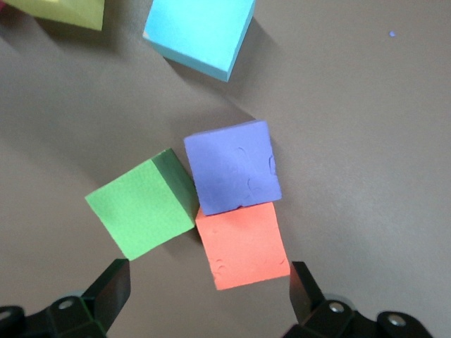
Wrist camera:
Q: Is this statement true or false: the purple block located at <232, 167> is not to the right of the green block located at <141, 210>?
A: False.
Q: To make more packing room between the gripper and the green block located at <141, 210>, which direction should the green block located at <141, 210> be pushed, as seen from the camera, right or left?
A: Left.
